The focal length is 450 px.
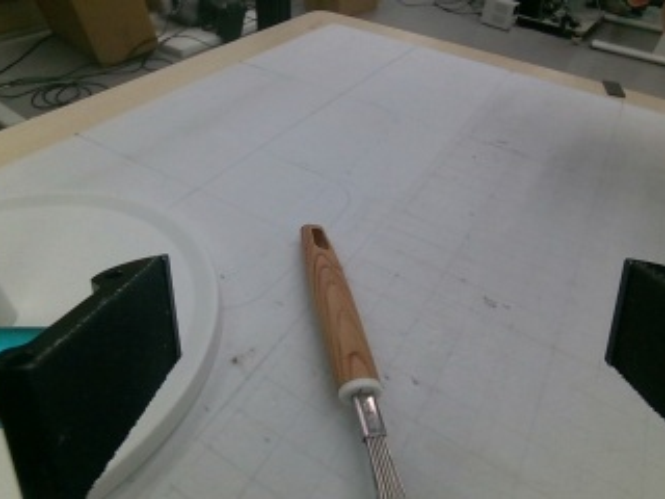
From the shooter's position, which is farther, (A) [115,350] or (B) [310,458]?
(B) [310,458]

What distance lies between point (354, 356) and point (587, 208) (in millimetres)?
241

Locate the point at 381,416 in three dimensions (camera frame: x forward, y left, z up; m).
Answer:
(0.193, -0.021, -0.072)

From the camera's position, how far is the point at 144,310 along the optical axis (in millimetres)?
78

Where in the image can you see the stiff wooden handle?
(339, 317)

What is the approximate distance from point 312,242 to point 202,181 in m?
0.114

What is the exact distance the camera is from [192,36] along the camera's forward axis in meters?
2.268

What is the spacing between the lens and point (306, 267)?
10.26 inches

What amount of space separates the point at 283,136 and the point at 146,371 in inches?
13.04

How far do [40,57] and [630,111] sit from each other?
7.751 feet

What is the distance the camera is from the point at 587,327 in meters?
0.253

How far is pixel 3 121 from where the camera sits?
4.849 feet

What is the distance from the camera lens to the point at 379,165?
36.5 centimetres

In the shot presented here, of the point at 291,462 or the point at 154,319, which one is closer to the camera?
the point at 154,319

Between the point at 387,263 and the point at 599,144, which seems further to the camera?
the point at 599,144

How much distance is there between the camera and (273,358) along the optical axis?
22.7cm

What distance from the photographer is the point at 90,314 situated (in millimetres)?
65

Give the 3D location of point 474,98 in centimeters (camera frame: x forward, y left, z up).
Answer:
(47.1, -15.1, 15.9)
